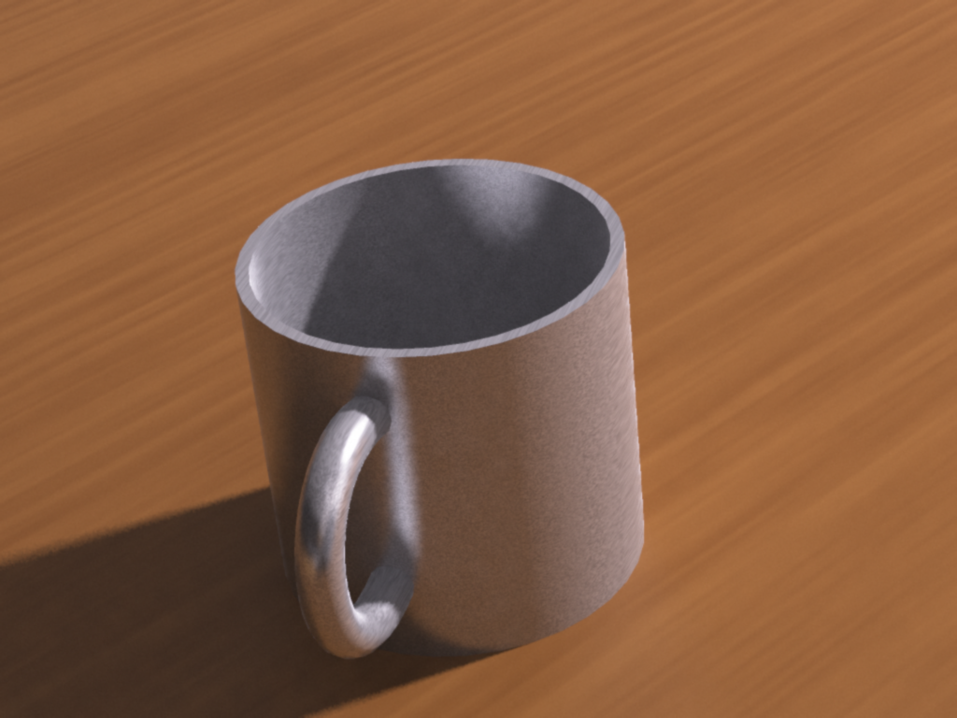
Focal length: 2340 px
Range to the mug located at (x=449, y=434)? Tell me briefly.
The mug located at (x=449, y=434) has a depth from the camera of 0.476 m.
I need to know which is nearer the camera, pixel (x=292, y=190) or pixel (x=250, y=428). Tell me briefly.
Checking pixel (x=292, y=190) against pixel (x=250, y=428), the one with less depth is pixel (x=250, y=428).
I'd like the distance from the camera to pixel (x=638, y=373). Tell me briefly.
Pixel (x=638, y=373) lies at roughly 0.594 m from the camera.
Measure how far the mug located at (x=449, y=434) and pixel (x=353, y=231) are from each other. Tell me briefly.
As the crow flies, the mug located at (x=449, y=434) to pixel (x=353, y=231) is 0.079 m.
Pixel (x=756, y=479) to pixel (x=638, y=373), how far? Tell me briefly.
The 3D distance between pixel (x=756, y=479) and pixel (x=638, y=373) comes to 0.055 m.
